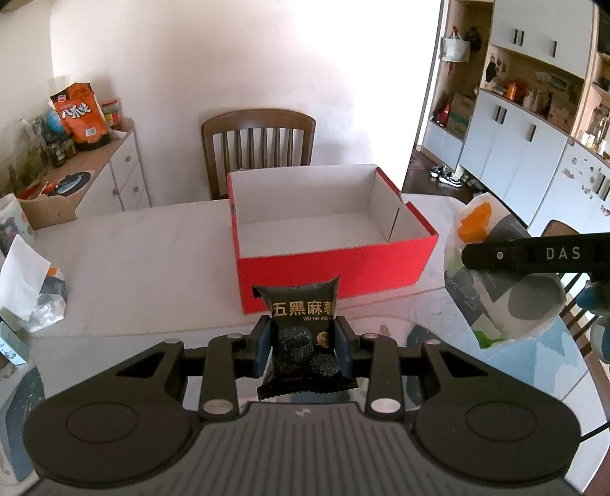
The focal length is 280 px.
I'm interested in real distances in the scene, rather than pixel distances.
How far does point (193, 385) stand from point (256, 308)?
0.447ft

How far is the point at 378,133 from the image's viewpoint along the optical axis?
48.15 inches

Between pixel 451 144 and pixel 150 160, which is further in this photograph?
pixel 451 144

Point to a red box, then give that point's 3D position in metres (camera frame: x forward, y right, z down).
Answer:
(335, 267), at (0.355, 0.042, 0.016)

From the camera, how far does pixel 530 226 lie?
1.70 meters

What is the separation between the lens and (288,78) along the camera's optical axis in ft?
3.19

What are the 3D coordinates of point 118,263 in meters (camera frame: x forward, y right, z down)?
(0.432, -0.325, 0.016)

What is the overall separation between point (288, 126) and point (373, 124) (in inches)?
16.06

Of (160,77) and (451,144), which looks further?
(451,144)

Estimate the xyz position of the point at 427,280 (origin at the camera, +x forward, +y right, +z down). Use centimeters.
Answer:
(45.7, 21.5, 4.4)

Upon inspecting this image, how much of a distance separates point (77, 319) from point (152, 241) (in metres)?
0.20

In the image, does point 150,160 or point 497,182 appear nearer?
point 150,160

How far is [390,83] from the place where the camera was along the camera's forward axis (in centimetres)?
105.5

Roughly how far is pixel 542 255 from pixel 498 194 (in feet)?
8.13

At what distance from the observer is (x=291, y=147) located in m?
1.14

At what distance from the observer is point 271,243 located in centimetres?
49.5

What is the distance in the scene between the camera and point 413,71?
1.02m

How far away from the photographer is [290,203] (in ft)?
1.71

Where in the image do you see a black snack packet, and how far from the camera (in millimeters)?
(303, 335), 137 millimeters

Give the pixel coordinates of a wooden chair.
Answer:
(259, 141)
